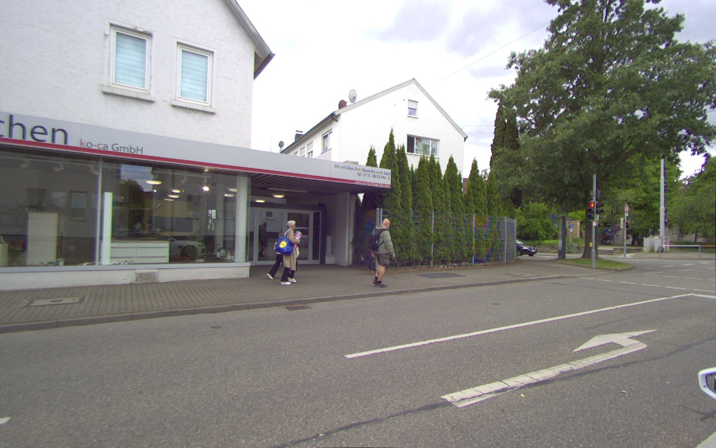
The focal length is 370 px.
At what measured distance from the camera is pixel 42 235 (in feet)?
32.9

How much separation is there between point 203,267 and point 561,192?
63.6 feet

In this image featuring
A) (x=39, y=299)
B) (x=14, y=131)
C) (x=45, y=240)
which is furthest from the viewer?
(x=45, y=240)

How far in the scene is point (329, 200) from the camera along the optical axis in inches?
624

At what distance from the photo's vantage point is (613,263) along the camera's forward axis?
17.5 meters

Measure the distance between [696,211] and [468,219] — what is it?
33.1m

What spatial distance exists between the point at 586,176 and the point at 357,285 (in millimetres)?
16237

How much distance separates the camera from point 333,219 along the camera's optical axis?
50.4 feet

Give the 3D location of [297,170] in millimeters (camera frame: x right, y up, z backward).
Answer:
(-1837, 1558, -10651)

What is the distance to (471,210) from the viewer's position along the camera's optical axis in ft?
51.9

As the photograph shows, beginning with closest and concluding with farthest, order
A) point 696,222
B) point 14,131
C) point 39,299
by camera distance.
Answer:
point 39,299
point 14,131
point 696,222

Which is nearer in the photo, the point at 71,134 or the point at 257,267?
the point at 71,134

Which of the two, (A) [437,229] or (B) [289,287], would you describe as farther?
(A) [437,229]

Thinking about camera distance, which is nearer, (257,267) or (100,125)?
(100,125)

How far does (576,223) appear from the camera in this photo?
41.7m

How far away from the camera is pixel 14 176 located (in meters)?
10.6

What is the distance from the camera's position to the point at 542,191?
21.5m

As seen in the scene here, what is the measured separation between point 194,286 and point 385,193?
716 cm

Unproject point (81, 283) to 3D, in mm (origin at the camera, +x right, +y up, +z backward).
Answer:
(-6342, -1244, -8354)

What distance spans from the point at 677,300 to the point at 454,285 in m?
5.05

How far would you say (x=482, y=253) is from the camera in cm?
1674

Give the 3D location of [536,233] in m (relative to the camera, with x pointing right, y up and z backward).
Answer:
(19.42, -0.71, -40.72)

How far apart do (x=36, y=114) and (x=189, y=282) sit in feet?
14.8
